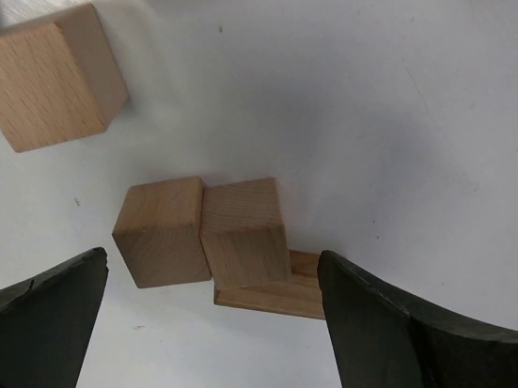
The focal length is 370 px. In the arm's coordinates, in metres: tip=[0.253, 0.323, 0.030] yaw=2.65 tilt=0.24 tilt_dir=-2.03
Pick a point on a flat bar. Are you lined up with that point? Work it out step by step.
Flat bar: at (278, 291)
Going straight down, the gripper lands at: (211, 258)
Error right in the image ≈ 0.029 m
Error up in the image ≈ -0.025 m
Image right, in the arm's axes = (cos(yaw), sin(yaw)) = (cos(2.65), sin(2.65)) = (-0.882, 0.472)
Image up, in the arm's axes = (-sin(yaw), cos(yaw)) = (-0.472, -0.882)
Move = error right × image right + error up × image up = 0.029 × (-0.882, 0.472) + (-0.025) × (-0.472, -0.882) = (-0.014, 0.036) m
New position = tip + move = (0.253, 0.323) + (-0.014, 0.036) = (0.239, 0.359) m
Distance to move = √((-0.014)² + 0.036²) = 0.039 m
Lined up (within 0.02 m)? 0.039 ≥ 0.02, so no
